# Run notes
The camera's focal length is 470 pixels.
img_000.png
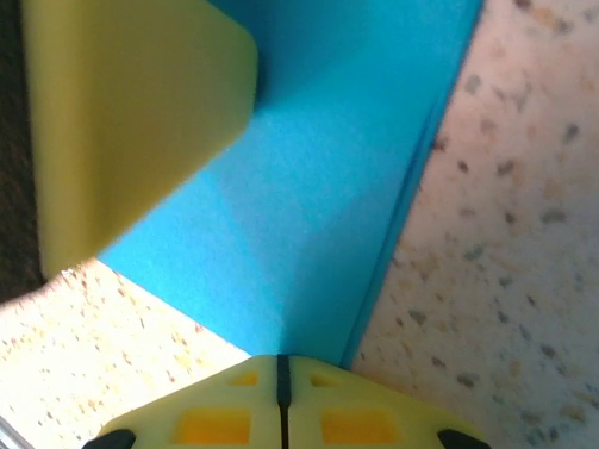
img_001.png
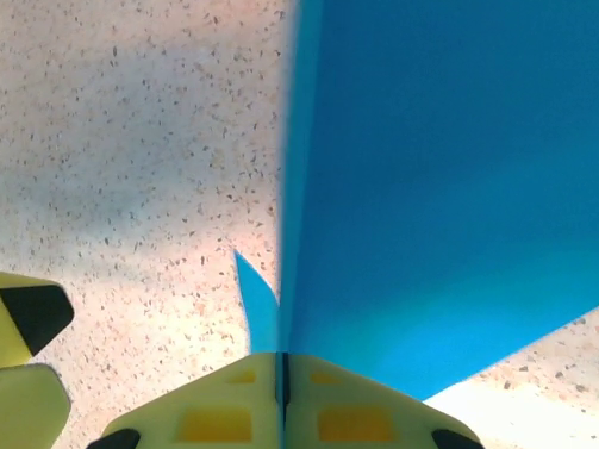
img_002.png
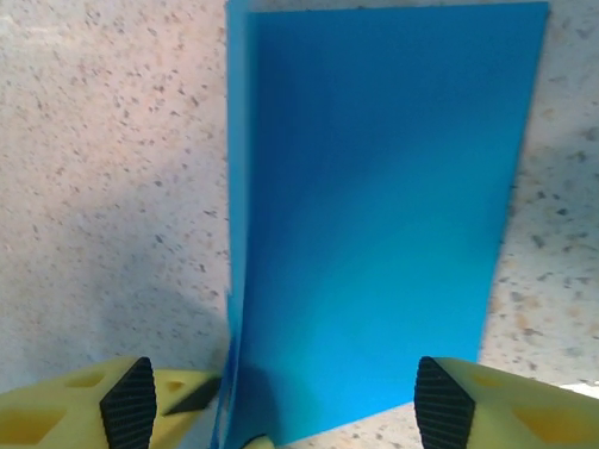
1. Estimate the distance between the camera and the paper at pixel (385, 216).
0.135 metres.
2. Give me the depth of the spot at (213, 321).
0.201 metres.
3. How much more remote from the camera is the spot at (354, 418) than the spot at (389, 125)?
0.037 metres.
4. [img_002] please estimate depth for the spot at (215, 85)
0.166 metres.
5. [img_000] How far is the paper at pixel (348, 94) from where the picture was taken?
0.068 metres.
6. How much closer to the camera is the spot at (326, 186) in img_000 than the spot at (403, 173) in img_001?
0.092 metres.
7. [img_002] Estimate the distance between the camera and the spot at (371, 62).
0.126 metres.
